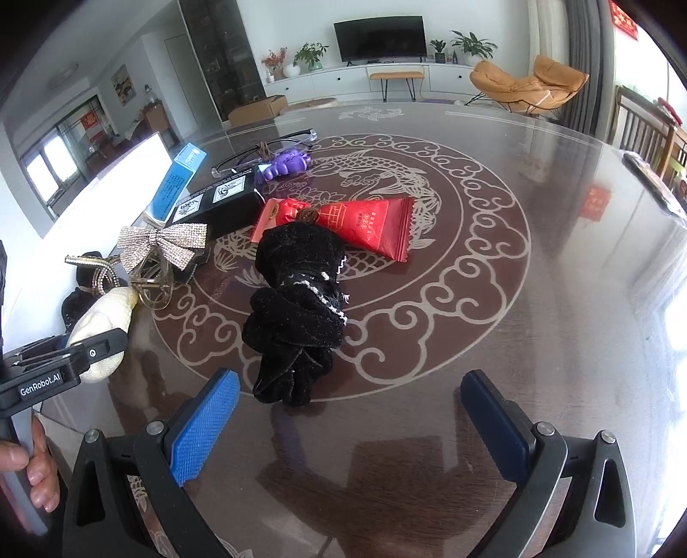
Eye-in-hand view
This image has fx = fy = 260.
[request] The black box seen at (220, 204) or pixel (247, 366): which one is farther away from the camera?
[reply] The black box seen at (220, 204), it's more distant.
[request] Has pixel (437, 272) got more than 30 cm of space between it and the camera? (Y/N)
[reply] N
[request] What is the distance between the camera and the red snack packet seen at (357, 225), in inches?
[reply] Depth: 8.0 in.
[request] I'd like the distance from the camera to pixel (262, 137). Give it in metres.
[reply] About 0.488 m.
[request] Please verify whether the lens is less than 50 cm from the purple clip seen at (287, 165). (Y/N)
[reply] Y
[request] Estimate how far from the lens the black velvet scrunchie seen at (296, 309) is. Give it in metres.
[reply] The camera is 0.134 m from the black velvet scrunchie seen at (296, 309).
